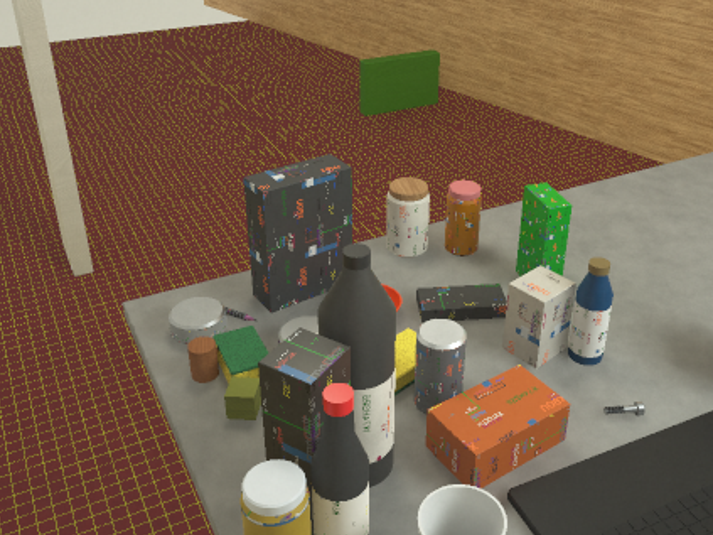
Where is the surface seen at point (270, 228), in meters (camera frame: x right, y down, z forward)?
(-0.129, -0.060, 1.226)

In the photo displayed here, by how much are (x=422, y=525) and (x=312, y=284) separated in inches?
22.43

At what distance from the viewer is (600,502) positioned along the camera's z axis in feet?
3.118

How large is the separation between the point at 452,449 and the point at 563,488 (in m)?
0.141

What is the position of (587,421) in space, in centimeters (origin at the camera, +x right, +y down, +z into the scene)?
(31.4, 20.8, 108.2)

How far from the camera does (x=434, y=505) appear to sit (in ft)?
2.771

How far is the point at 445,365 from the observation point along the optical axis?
1.042 meters

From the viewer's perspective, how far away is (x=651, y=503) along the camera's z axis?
3.103ft

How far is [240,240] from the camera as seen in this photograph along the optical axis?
2946mm

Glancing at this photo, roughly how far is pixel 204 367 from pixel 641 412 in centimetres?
60.5

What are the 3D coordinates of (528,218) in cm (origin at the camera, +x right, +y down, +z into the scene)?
(28.7, -8.1, 131.5)

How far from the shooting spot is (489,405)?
101.8cm

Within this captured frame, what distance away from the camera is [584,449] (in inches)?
40.86

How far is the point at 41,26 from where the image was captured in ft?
7.613

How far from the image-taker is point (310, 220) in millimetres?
1263
